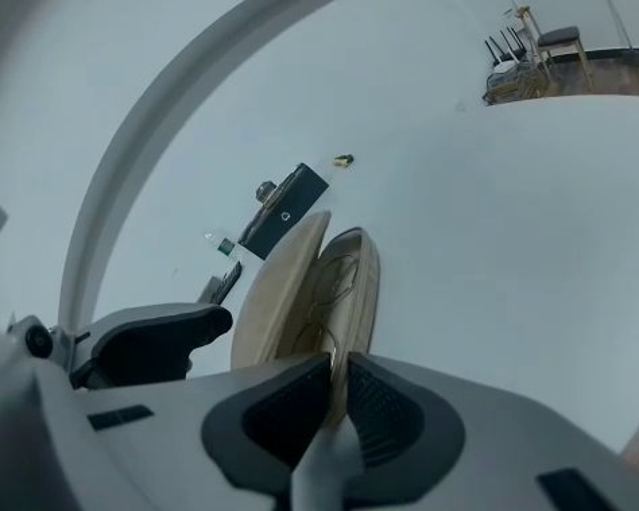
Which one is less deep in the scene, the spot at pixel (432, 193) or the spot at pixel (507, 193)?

In the comparison between the spot at pixel (432, 193) and the spot at pixel (507, 193), the closer to the camera is the spot at pixel (507, 193).

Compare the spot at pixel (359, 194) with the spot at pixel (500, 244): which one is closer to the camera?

Of the spot at pixel (500, 244) and the spot at pixel (359, 194), the one nearer the lens is the spot at pixel (500, 244).

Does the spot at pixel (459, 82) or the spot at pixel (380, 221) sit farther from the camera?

For the spot at pixel (459, 82) versus the spot at pixel (380, 221), the deeper object is the spot at pixel (459, 82).

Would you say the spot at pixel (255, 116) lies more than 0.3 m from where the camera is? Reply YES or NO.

YES.

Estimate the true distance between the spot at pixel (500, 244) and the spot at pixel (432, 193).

The distance from the spot at pixel (500, 244) to the spot at pixel (432, 193) is 0.091 m.

